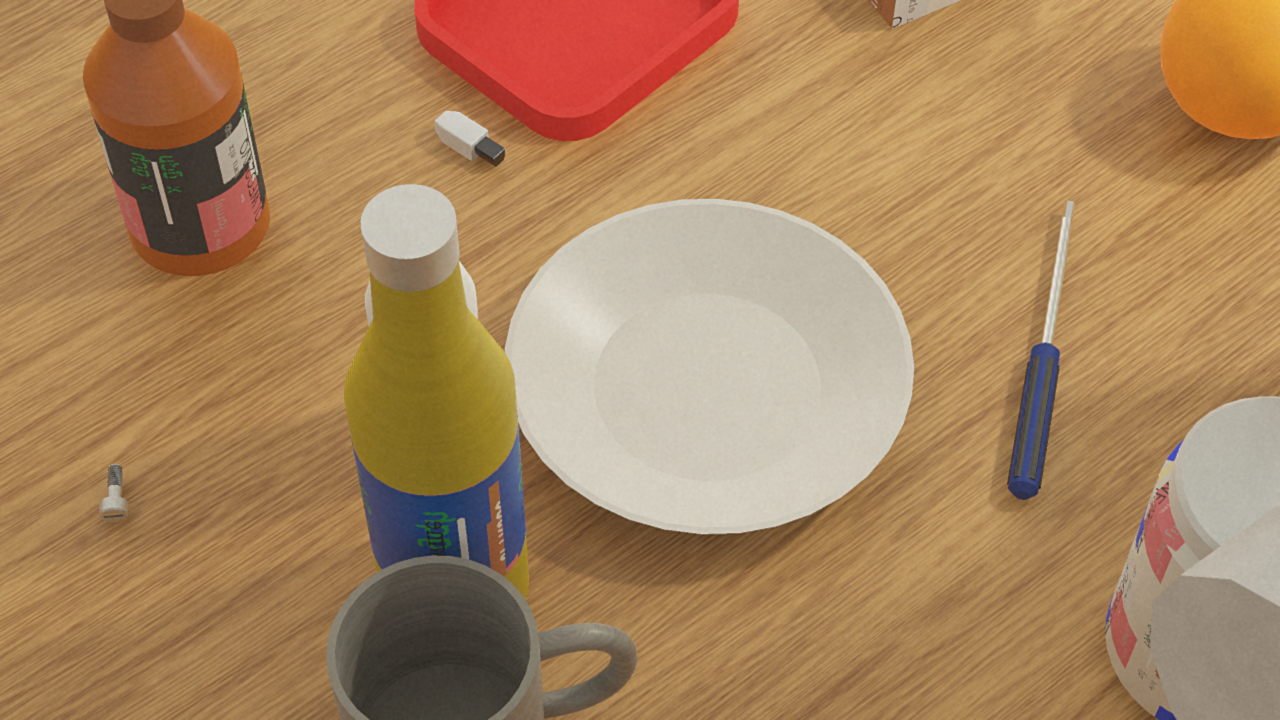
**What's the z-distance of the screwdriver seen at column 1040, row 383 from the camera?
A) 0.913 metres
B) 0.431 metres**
A

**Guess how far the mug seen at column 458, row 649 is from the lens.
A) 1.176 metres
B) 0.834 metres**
B

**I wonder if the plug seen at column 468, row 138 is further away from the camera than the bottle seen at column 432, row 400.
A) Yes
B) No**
A

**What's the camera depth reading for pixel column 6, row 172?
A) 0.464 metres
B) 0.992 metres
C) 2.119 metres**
B

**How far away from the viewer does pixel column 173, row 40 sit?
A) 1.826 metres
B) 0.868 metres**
B

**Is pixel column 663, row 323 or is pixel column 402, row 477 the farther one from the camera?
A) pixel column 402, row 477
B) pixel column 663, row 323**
B

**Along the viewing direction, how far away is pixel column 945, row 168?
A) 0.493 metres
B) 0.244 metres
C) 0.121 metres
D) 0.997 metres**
D

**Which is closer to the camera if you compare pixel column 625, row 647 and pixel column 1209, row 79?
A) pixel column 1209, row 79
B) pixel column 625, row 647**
B

